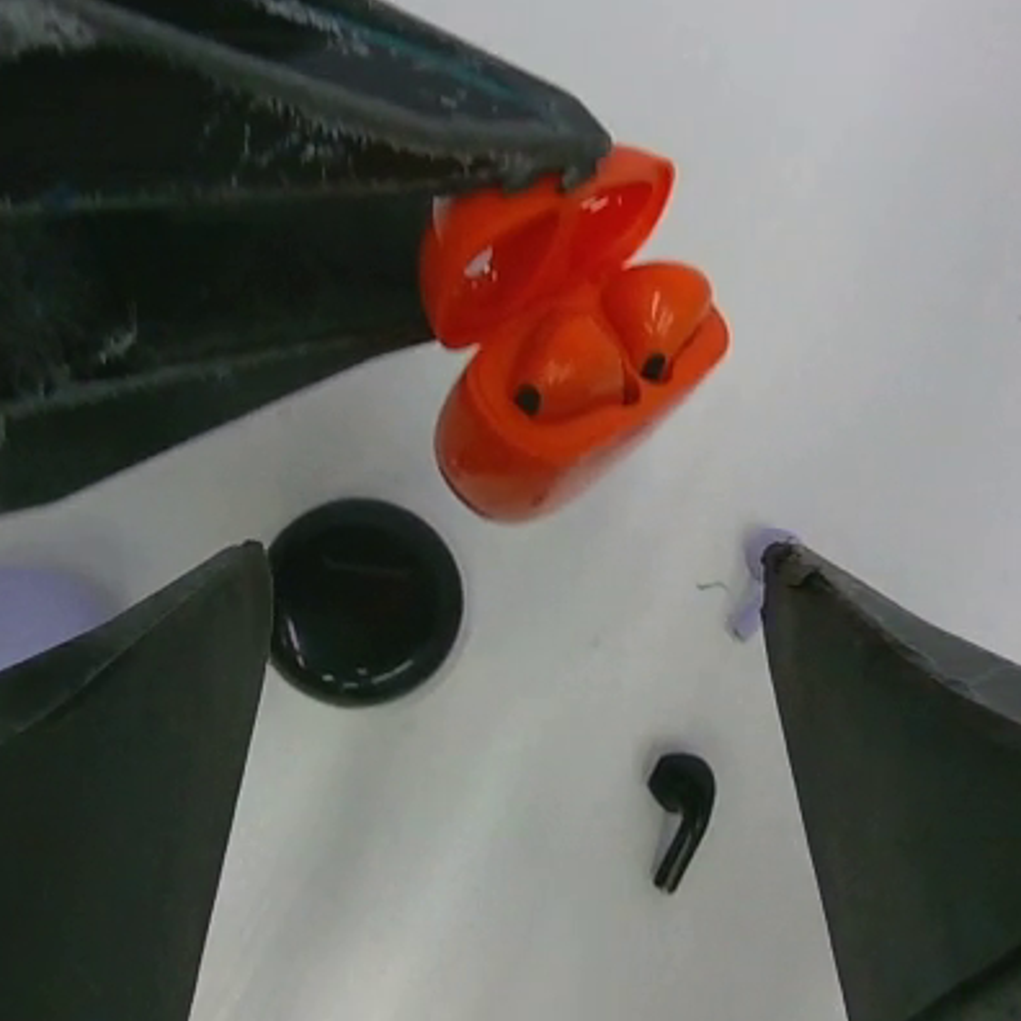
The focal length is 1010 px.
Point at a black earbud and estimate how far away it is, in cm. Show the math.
Location: (679, 782)
Edge pixels: (679, 753), (687, 863)
Size in pixels = sqrt((687 - 679)**2 + (863 - 753)**2) = 110 px
Real size ~ 2.6 cm
Distance = focal length * real size / size in pixels = 1010 * 2.6 / 110 = 23.9 cm
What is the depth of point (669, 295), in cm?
13.1
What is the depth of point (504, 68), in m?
0.13
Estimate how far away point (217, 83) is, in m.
0.09
